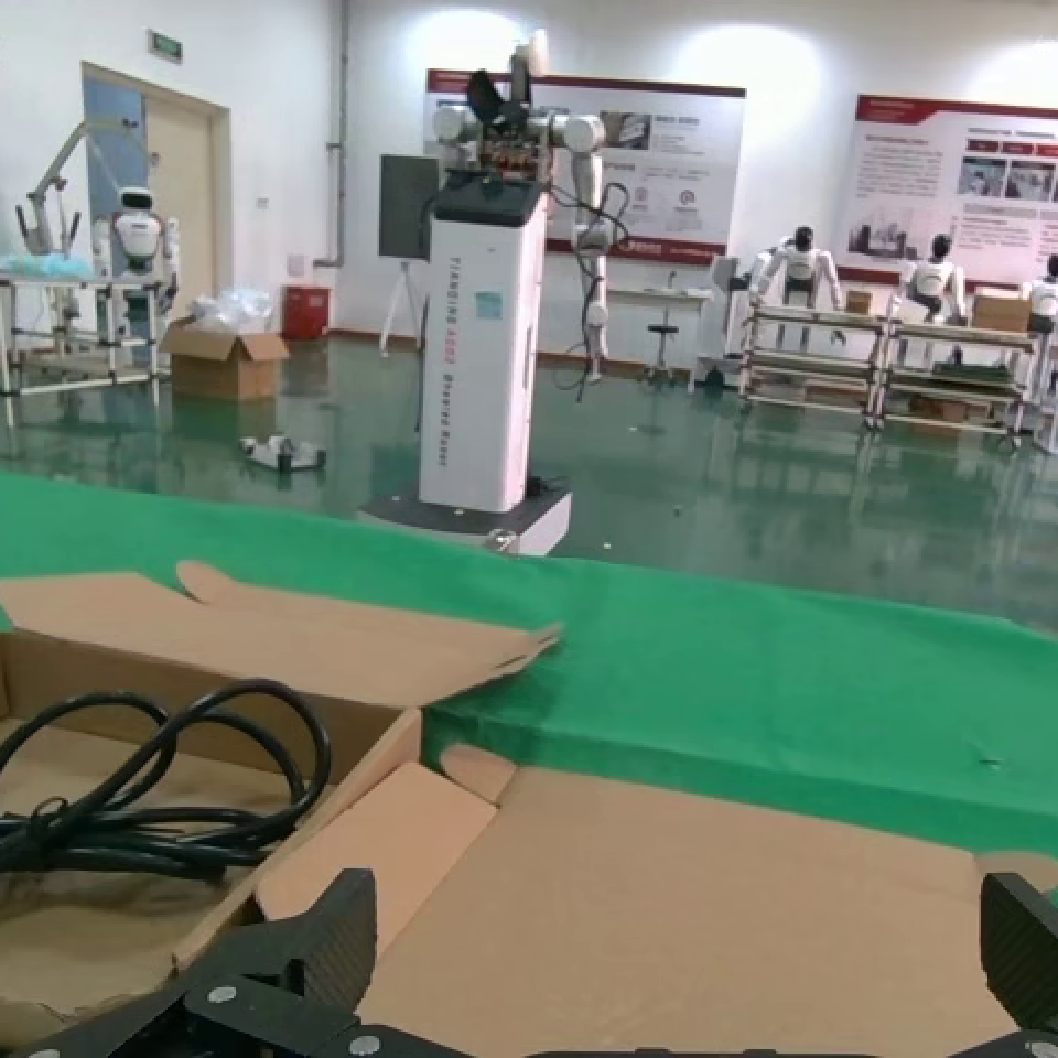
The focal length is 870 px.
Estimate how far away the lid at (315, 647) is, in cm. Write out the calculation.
Real size ≈ 28.6 cm
Edges: (0, 602), (504, 674)
Apparent size = √((504 - 0)² + (674 - 602)²) = 509 px
Distance from the camera = focal length × real size / apparent size = 870 × 28.6 / 509 = 48.9 cm
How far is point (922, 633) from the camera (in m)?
0.71
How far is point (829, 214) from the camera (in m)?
6.26
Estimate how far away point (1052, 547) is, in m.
3.72
